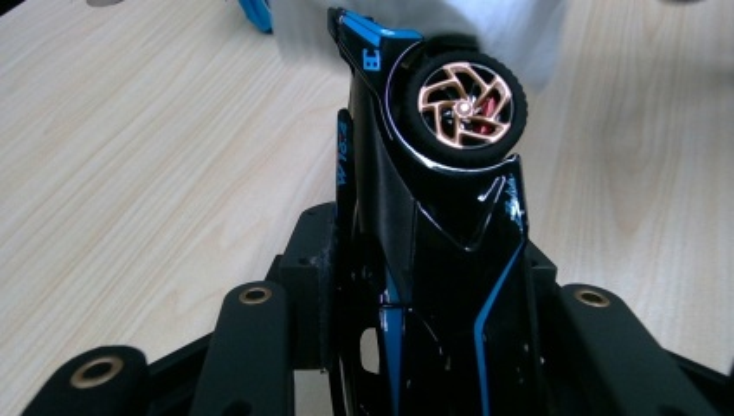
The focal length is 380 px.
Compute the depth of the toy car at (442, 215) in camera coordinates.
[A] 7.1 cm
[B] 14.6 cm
A
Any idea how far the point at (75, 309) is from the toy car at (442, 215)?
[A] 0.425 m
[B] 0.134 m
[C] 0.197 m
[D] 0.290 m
C
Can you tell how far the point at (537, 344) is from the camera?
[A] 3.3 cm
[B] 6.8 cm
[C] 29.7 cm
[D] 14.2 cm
B
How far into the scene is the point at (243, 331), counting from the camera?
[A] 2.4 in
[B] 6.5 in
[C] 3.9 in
A
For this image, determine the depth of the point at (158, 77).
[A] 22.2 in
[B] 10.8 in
B
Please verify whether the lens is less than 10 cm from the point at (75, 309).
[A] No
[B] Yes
A
